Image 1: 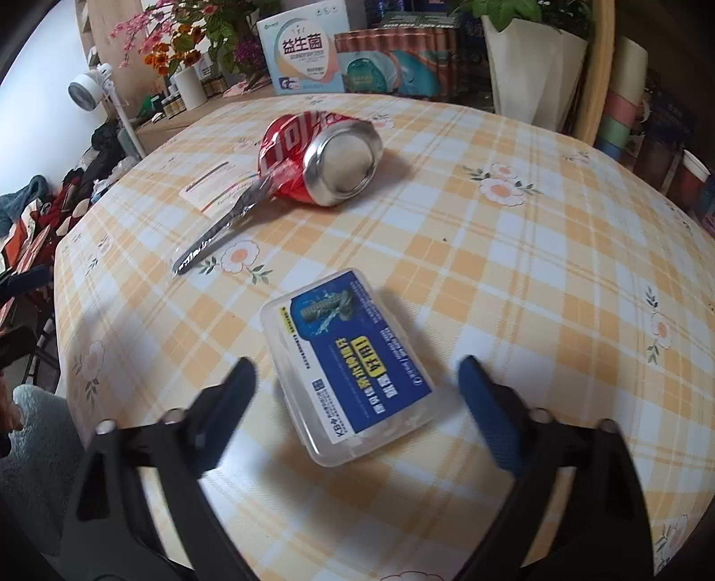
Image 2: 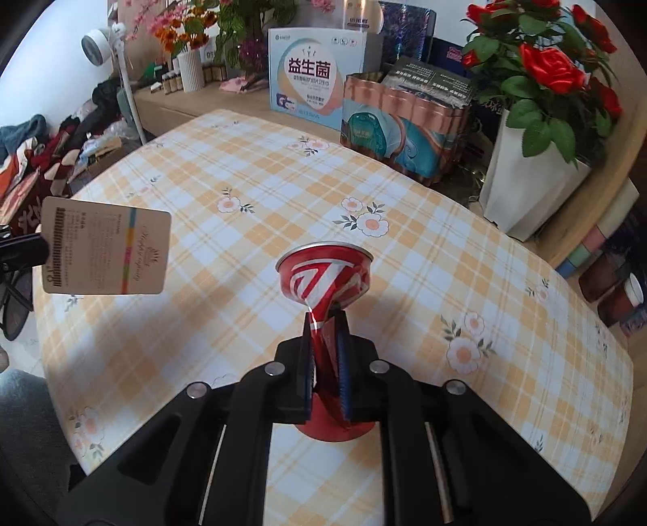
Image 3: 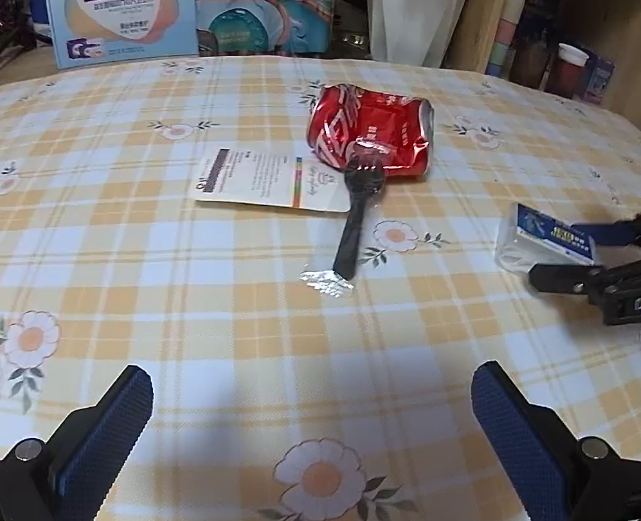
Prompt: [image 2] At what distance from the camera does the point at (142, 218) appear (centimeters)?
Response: 14.2 cm

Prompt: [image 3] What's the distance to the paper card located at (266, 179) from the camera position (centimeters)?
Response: 27.5 cm

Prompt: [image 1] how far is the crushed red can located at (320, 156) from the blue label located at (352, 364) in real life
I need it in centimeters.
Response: 13.0 cm

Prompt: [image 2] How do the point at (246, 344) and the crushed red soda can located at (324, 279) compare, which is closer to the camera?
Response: The crushed red soda can located at (324, 279)

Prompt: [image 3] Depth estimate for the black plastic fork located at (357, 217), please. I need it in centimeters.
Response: 25.8 cm

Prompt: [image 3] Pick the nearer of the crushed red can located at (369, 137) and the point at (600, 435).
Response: The point at (600, 435)

